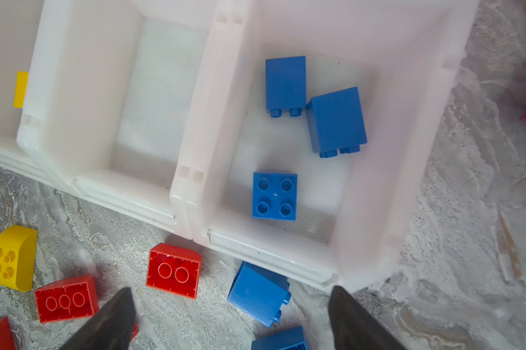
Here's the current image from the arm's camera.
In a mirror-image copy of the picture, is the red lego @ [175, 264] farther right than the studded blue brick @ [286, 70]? yes
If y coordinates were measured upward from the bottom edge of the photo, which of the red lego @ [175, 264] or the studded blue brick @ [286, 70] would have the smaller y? the red lego
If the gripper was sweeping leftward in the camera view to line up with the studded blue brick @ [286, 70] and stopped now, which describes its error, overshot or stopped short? overshot
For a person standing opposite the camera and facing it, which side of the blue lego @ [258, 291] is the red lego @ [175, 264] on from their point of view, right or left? right
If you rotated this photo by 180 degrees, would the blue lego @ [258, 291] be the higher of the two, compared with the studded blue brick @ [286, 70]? yes
